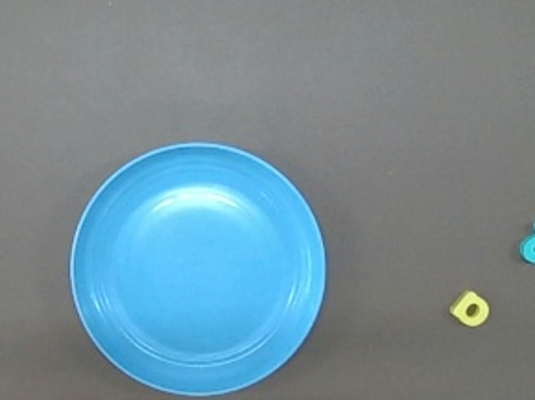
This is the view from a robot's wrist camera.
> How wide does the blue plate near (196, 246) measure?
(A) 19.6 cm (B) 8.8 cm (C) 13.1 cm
A
